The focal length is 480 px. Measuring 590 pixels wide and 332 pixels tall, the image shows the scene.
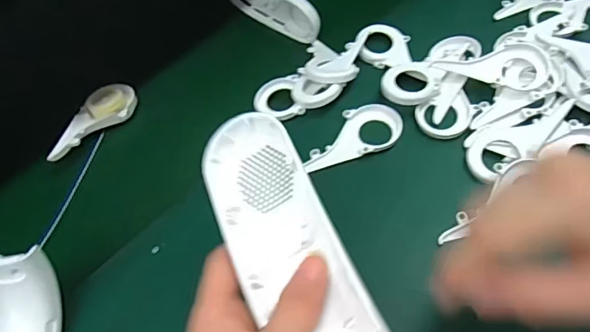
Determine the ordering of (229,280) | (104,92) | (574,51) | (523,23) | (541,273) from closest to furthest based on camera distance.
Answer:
1. (541,273)
2. (229,280)
3. (574,51)
4. (523,23)
5. (104,92)

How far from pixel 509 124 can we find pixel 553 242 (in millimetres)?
204

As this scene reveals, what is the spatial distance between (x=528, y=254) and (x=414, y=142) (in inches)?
7.82

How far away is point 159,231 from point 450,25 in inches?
12.47

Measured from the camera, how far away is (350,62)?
16.42 inches

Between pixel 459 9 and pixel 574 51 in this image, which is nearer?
pixel 574 51

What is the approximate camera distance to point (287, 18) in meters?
0.486

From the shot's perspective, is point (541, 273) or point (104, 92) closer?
point (541, 273)

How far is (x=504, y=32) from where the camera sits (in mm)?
420

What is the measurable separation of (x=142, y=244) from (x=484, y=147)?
0.887ft

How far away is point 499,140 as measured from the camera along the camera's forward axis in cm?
36.2

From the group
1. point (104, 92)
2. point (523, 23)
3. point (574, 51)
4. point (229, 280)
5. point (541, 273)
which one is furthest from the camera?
point (104, 92)

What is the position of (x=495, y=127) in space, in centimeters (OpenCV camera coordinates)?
(16.1, -3.1, 37.0)

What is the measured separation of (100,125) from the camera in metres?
0.455

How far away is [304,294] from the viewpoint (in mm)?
233

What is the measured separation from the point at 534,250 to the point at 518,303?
0.89 inches

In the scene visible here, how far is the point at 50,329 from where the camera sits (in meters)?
0.339

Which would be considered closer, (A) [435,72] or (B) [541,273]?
(B) [541,273]

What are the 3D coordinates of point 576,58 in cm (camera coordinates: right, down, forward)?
(23.7, -9.0, 38.0)

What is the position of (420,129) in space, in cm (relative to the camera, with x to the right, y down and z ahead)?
(10.4, -3.0, 38.6)

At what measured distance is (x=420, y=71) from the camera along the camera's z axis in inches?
15.80

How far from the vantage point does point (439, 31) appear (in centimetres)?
44.1

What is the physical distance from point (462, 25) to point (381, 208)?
0.202 meters
